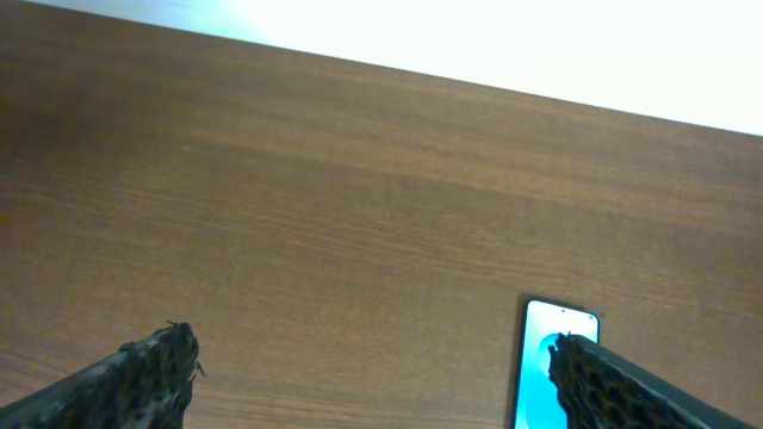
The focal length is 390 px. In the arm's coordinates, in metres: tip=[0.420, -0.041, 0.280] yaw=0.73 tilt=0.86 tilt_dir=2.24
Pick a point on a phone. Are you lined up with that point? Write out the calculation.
Phone: pixel (552, 317)
Where the gripper would land if lowered straight down: (357, 370)
Error right in the picture ≈ 0.192 m
Error up in the picture ≈ 0.051 m
Picture right, in the arm's axes = (cos(yaw), sin(yaw)) = (cos(0.73), sin(0.73)) = (0.745, 0.667)
Picture up, in the arm's axes = (-sin(yaw), cos(yaw)) = (-0.667, 0.745)
Move = error right * picture right + error up * picture up = 0.192 * (0.745, 0.667) + 0.051 * (-0.667, 0.745) = (0.109, 0.166) m
Target = tip + move = (0.420, -0.041) + (0.109, 0.166) = (0.529, 0.125) m
Distance to move = sqrt(0.109^2 + 0.166^2) = 0.199 m
Lined up (within 0.02 m)? 0.199 >= 0.02, so no
